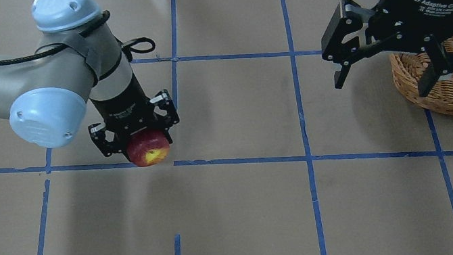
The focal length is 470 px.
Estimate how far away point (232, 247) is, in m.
0.811
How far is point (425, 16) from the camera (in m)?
0.408
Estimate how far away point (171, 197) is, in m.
0.858
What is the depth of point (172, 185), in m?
0.867
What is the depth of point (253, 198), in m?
0.843
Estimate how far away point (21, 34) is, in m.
1.034
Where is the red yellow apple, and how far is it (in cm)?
(148, 147), 77.3 cm
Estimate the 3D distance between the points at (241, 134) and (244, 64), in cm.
16.0
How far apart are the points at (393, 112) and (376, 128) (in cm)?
4.9
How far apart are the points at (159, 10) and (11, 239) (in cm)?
57.8
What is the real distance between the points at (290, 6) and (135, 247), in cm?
62.2
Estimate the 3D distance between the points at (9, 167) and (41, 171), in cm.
6.3
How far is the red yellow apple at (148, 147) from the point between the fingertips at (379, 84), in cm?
36.5
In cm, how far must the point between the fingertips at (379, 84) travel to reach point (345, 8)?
12.0
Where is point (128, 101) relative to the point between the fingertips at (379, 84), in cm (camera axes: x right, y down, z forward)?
-29.6, -0.2, 14.0
